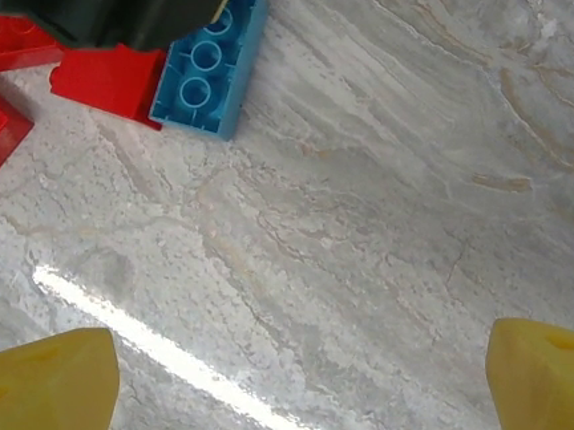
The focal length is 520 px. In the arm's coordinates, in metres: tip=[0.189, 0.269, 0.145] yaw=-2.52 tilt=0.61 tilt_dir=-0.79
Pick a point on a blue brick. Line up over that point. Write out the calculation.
Blue brick: pixel (207, 72)
Where the gripper would land: (334, 283)
Gap right in the picture ≈ -0.049 m
Gap up in the picture ≈ 0.089 m
Picture right, in the arm's axes = (cos(yaw), sin(yaw)) = (cos(-2.52), sin(-2.52)) = (-0.813, -0.582)
Picture up, in the arm's axes = (-sin(yaw), cos(yaw)) = (0.582, -0.813)
Move = gap right × picture right + gap up × picture up = -0.049 × (-0.813, -0.582) + 0.089 × (0.582, -0.813) = (0.092, -0.044) m
Goal = tip + move = (0.189, 0.269) + (0.092, -0.044) = (0.281, 0.225) m
Distance to move = √(0.092² + (-0.044)²) = 0.102 m
Lined up before the move (within 0.02 m)? 0.102 ≥ 0.02, so no
